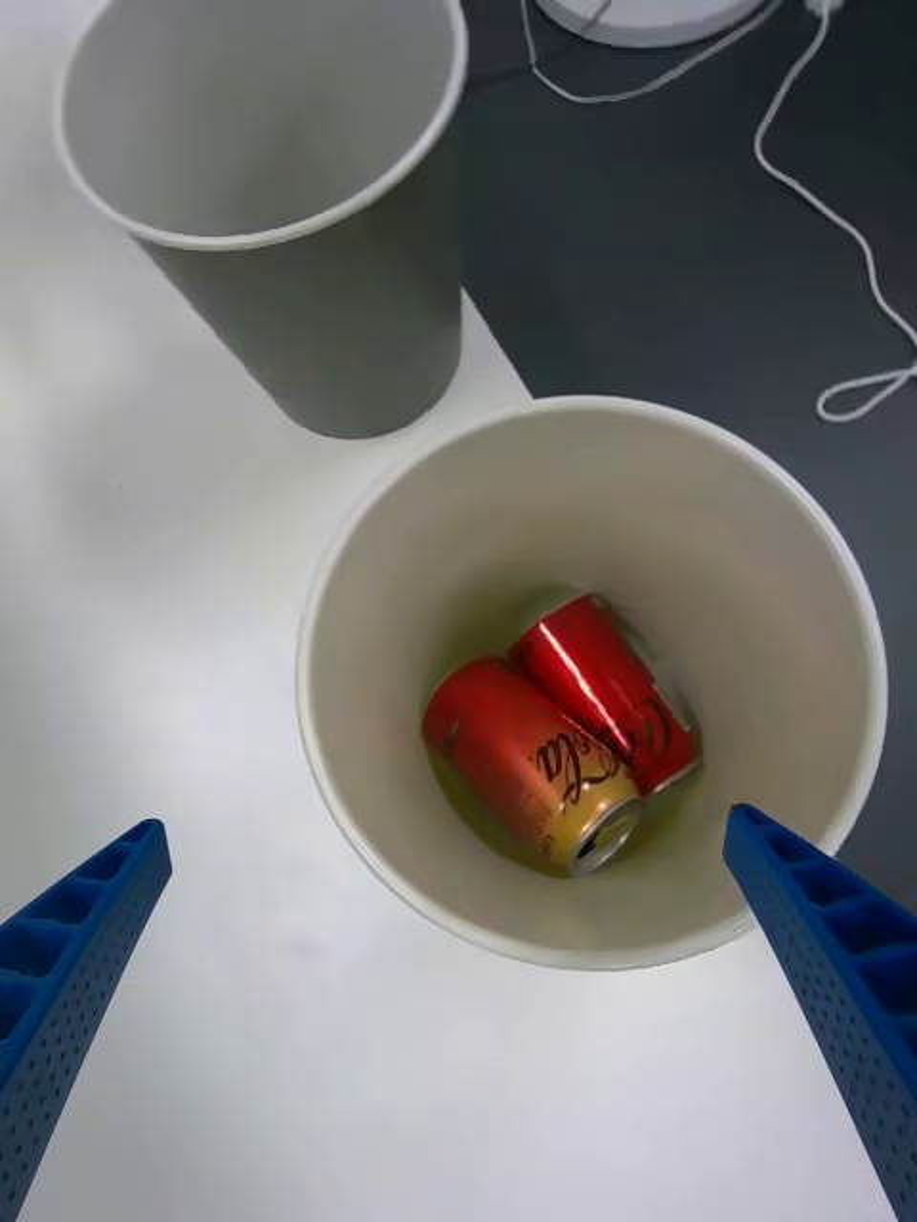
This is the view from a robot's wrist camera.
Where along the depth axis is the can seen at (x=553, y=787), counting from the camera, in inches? 13.9
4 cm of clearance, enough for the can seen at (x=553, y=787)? No
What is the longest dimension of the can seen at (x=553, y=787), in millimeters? 125
